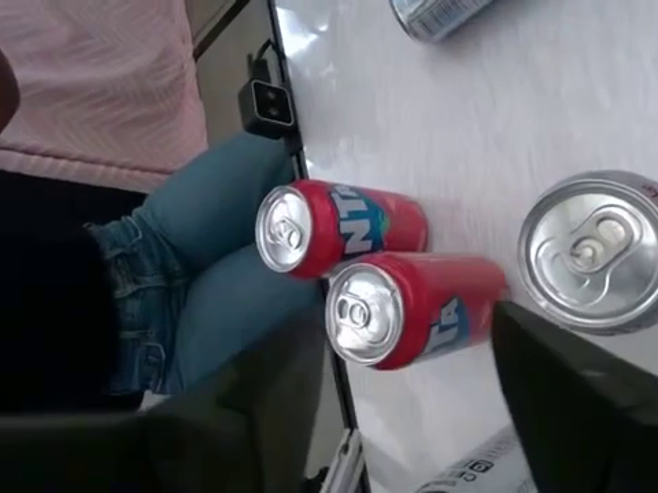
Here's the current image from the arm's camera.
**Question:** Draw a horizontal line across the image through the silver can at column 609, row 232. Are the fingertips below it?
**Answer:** yes

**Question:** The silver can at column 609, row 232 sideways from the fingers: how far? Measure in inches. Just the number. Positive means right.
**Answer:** 2.9

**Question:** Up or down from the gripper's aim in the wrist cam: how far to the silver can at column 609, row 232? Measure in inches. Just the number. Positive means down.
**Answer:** -0.2

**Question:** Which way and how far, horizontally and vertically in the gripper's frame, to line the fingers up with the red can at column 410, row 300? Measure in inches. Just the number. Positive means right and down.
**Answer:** [0.3, 1.8]

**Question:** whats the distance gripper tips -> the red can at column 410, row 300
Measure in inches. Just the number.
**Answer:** 4.4

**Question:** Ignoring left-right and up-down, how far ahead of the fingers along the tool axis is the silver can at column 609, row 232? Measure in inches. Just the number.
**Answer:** 2.2

